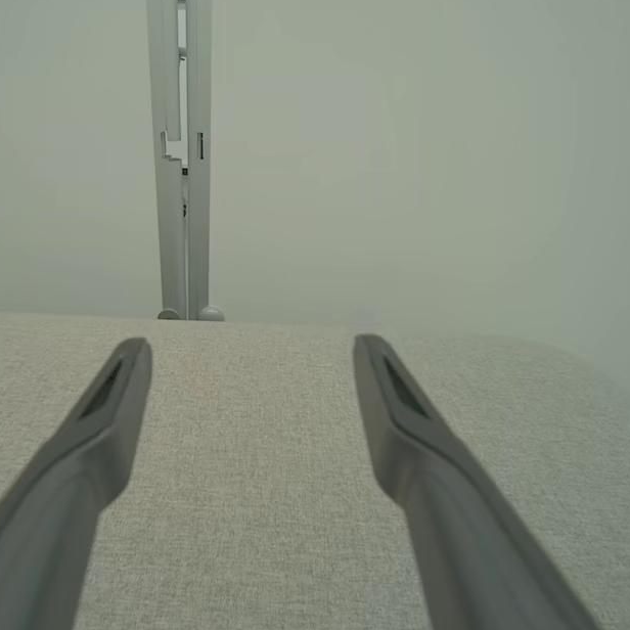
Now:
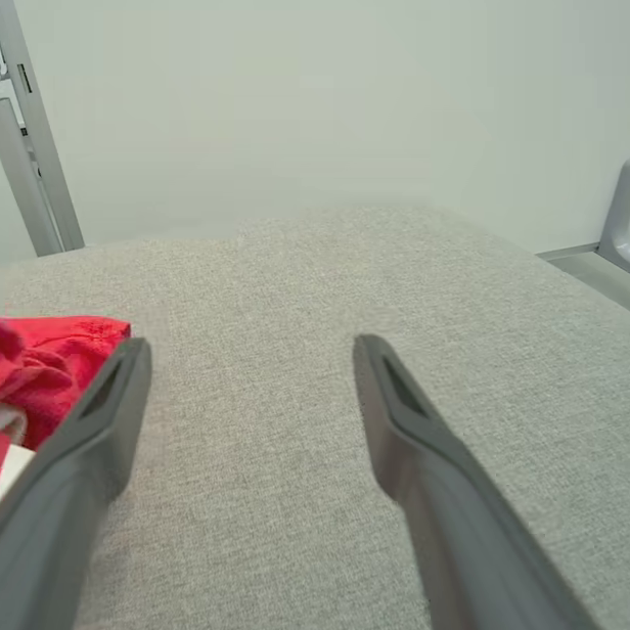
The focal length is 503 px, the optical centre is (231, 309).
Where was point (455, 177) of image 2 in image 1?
[604, 328]
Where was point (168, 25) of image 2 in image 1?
[344, 124]
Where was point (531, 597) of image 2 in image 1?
on the gripper
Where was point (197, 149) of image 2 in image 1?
[340, 242]
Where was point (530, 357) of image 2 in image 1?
out of view
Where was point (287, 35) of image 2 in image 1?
[460, 154]
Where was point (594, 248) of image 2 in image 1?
out of view
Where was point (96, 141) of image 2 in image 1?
[246, 214]
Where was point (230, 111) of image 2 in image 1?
[383, 214]
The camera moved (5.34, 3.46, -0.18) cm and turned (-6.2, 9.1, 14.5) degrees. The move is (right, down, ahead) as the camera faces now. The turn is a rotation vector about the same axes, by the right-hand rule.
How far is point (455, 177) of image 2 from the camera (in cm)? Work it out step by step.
In image 1: (604, 328)
Lens distortion: too large to triangulate
Depth ≈ 83.9 cm
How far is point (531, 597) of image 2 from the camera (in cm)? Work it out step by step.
In image 1: it moves with the camera, so can't triangulate
Depth ≈ 5.5 cm
